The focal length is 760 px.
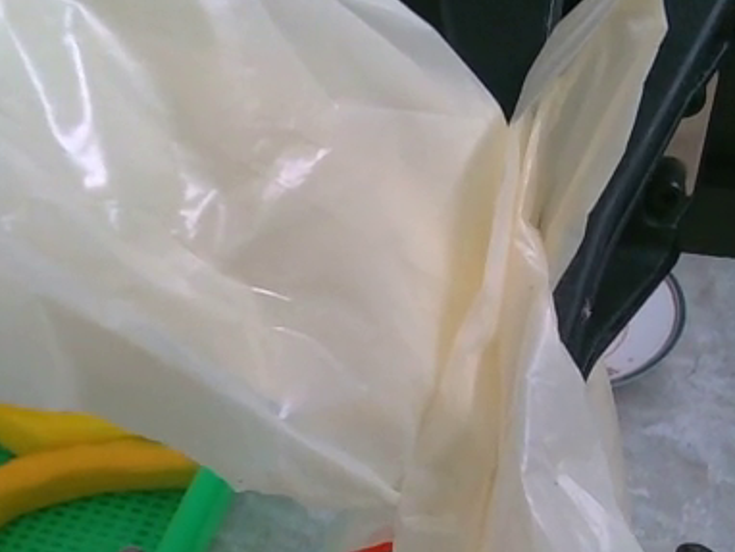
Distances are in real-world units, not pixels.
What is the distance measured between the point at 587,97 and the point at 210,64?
0.164 feet

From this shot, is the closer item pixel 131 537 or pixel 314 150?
pixel 314 150

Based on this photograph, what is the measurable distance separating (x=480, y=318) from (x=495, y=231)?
1.2 centimetres

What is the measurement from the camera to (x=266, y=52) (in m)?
0.10

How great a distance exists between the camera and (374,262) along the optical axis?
0.10 meters

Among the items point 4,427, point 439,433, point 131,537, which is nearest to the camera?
point 439,433

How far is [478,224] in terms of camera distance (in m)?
0.10

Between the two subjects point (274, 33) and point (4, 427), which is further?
point (4, 427)

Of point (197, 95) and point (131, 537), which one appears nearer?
point (197, 95)

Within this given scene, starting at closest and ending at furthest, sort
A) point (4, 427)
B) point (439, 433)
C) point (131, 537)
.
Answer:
1. point (439, 433)
2. point (131, 537)
3. point (4, 427)

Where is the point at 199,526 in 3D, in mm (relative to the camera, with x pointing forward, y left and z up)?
(371, 84, -125)

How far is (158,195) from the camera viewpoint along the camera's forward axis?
9.7 centimetres

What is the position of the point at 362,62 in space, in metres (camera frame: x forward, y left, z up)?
(0.105, 0.001, 0.029)

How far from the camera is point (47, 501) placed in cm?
45.5

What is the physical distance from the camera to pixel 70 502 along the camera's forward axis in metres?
0.47

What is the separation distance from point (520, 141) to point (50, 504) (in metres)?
0.45

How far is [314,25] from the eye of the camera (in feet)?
0.35

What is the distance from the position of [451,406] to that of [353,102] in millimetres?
42

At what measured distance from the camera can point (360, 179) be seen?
0.10 meters

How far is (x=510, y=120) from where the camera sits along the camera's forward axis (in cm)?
10.9

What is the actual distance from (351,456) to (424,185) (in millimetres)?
36

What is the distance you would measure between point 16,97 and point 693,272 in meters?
0.59

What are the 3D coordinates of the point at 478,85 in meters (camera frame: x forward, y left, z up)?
(0.108, -0.016, 0.027)
